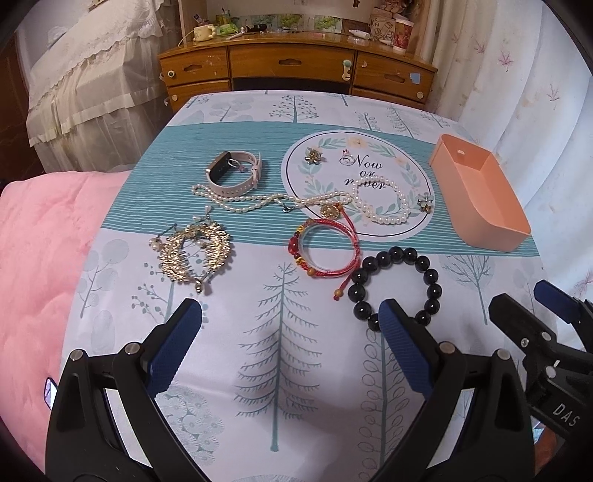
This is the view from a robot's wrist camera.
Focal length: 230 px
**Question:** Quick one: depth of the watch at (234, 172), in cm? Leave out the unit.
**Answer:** 27.2

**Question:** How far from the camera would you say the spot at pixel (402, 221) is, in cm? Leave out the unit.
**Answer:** 23.2

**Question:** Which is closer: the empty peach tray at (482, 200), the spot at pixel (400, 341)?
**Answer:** spot at pixel (400, 341)

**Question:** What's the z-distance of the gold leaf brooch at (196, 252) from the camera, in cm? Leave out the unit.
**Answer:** 20.9

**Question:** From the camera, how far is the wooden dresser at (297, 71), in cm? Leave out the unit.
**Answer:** 74.1

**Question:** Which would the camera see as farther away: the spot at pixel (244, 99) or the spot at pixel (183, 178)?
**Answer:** spot at pixel (244, 99)

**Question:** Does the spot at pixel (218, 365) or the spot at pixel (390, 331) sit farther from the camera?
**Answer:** spot at pixel (218, 365)

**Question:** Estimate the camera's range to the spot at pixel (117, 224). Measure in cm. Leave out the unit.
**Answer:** 22.6

